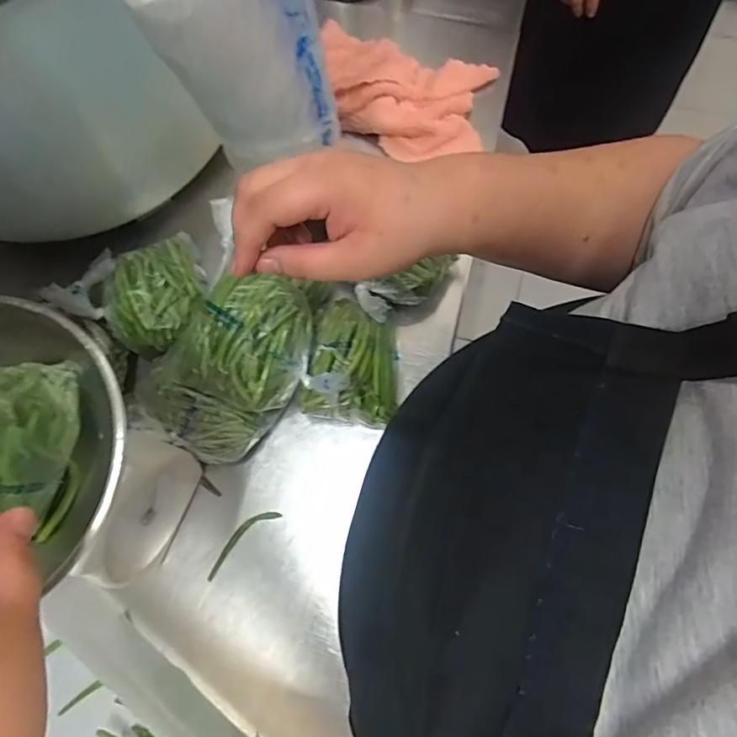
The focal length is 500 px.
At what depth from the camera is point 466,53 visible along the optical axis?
0.683 m

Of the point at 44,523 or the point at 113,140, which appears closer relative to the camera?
the point at 44,523

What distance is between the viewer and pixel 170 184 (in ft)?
1.628

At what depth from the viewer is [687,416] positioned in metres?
0.175

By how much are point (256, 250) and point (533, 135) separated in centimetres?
112.5

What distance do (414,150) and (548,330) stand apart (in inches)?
15.04

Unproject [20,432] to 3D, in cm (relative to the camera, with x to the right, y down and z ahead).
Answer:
(-18.0, 3.3, 26.1)

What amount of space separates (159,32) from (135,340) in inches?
10.56

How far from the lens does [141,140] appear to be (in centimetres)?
42.3

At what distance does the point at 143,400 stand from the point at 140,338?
0.191 feet

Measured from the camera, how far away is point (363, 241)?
27.7 cm

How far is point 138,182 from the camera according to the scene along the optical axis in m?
0.467

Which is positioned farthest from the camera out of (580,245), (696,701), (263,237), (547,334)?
(580,245)

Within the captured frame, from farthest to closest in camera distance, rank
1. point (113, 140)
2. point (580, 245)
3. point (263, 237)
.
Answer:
point (113, 140), point (580, 245), point (263, 237)

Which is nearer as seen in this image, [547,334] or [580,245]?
[547,334]

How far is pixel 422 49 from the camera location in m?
0.654

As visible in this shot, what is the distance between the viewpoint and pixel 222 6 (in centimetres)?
25.3

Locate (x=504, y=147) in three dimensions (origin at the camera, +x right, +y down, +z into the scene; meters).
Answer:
(0.314, -0.510, 1.165)

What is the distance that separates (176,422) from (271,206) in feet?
0.785

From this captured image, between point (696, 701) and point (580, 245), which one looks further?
point (580, 245)

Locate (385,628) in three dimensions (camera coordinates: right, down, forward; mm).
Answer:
(10, 147, 284)

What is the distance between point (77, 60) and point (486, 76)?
16.26 inches

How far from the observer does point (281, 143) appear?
349 mm
